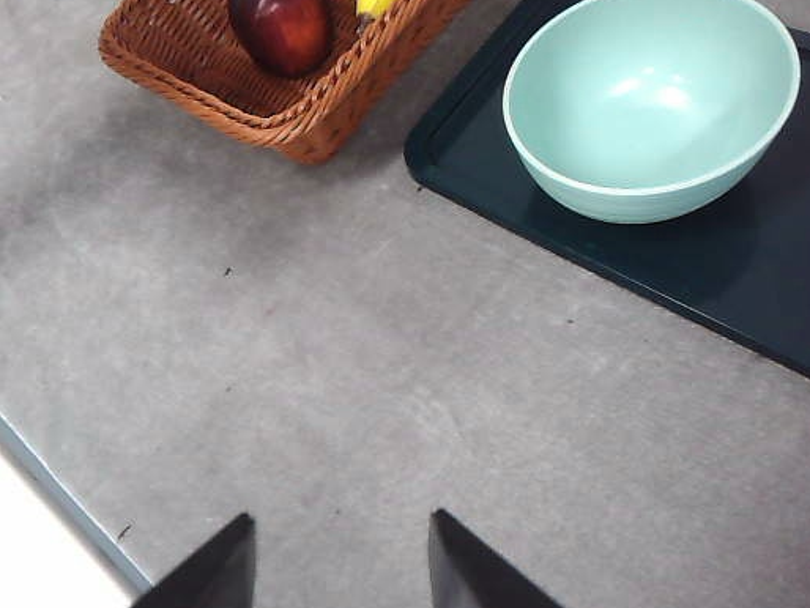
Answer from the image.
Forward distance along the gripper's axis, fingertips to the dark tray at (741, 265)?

~0.213 m

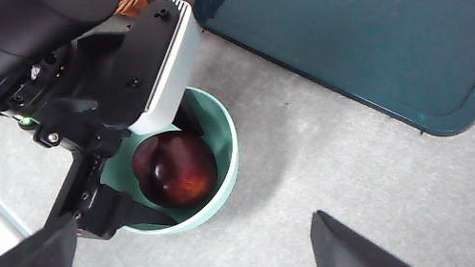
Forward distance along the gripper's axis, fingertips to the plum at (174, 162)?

~0.177 m

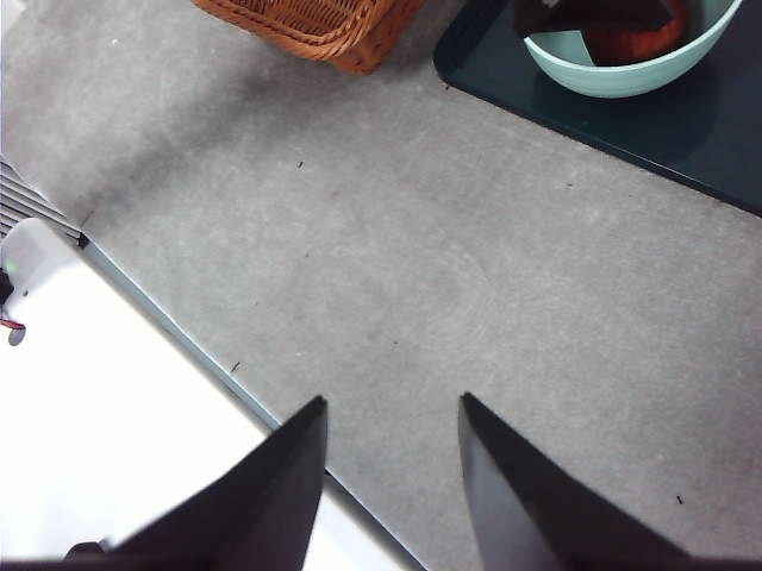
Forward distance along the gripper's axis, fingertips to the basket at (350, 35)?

~0.279 m

